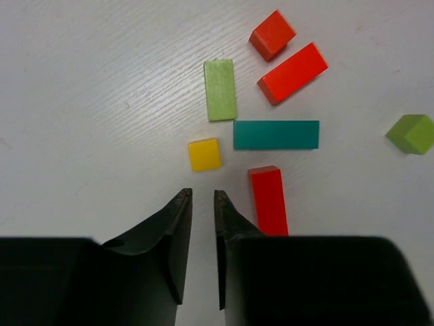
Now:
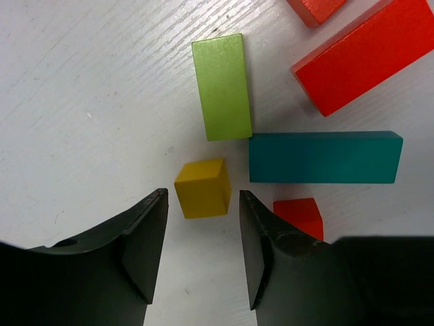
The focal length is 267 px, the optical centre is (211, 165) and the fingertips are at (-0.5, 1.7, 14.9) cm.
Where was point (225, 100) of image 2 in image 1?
[221, 96]
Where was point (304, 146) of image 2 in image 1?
[265, 125]
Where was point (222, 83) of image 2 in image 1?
[220, 86]
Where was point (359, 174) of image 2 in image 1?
[298, 142]
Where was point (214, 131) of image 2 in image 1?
[213, 115]
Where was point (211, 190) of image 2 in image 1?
[212, 153]
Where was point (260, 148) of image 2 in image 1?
[240, 126]
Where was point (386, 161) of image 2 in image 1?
[312, 134]
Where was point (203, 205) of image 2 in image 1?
[206, 162]
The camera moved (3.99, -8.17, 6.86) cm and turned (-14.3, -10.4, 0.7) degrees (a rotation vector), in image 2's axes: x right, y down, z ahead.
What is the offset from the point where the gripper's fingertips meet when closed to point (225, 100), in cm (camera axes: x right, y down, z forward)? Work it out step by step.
Same point in image 1: (221, 96)
Lens distortion: small
With the camera's turn undone = (221, 96) rotated by (14.3, 10.4, -0.7) degrees = (273, 15)
Parallax in y = 15 - 100 = -85 px
Pixels from centre = 15 - 165 = -150 px
Depth = (focal length * move down - pixels from centre * move ahead) / parallax = (267 * (-8.17) - (-150) * 6.86) / (-85) = (-2181.39 - (-1029)) / (-85) = -1152.39 / (-85) = 13.6 cm
Right of the camera = (x - centre x) * depth / focal length = (225 - 211) * 13.6 / 267 = 0.7 cm
Down from the camera = (y - centre y) * depth / focal length = (100 - 165) * 13.6 / 267 = -3.3 cm
From the fingertips = (right, down, depth) - fingertips = (0.7, -3.3, 13.6) - (-0.5, 1.7, 14.9) = (1.2, -5.0, -1.3) cm
Between the fingers? no
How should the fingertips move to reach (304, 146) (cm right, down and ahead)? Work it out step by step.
Same point in image 1: (265, 125)
Lens distortion: small
With the camera's turn undone = (265, 125) rotated by (14.3, 10.4, -0.7) degrees = (324, 47)
Parallax in y = 47 - 146 = -99 px
Pixels from centre = 47 - 165 = -118 px
Depth = (focal length * move down - pixels from centre * move ahead) / parallax = (267 * (-8.17) - (-118) * 6.86) / (-99) = (-2181.39 - (-809.48)) / (-99) = -1371.91 / (-99) = 13.9 cm
Right of the camera = (x - centre x) * depth / focal length = (304 - 211) * 13.9 / 267 = 4.8 cm
Down from the camera = (y - centre y) * depth / focal length = (146 - 165) * 13.9 / 267 = -1.0 cm
From the fingertips = (right, down, depth) - fingertips = (4.8, -1.0, 13.9) - (-0.5, 1.7, 14.9) = (5.3, -2.7, -1.0) cm
Between the fingers? no
